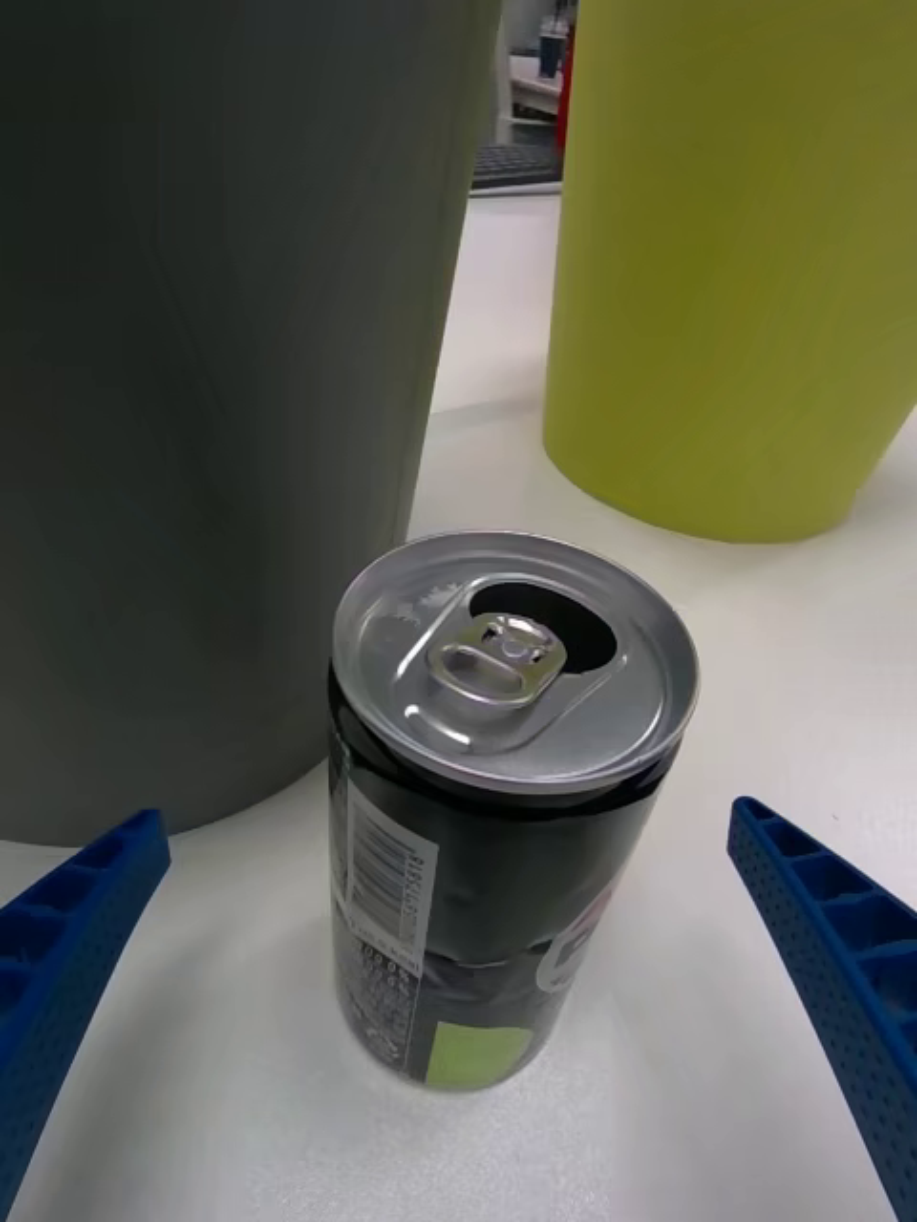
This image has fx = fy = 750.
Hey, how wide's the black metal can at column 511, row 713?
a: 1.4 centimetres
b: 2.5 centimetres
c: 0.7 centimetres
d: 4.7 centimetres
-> d
